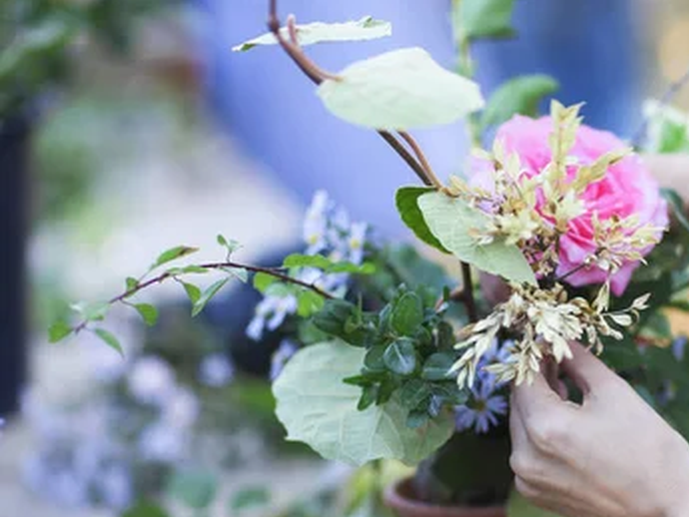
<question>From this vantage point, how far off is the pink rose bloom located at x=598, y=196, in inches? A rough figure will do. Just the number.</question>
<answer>45</answer>
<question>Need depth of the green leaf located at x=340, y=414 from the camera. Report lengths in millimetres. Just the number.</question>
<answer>1162</answer>
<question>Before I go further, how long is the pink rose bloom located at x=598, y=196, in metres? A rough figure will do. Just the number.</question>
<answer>0.10</answer>
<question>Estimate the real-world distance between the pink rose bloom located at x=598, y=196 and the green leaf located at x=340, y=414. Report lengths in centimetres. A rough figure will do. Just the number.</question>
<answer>18</answer>
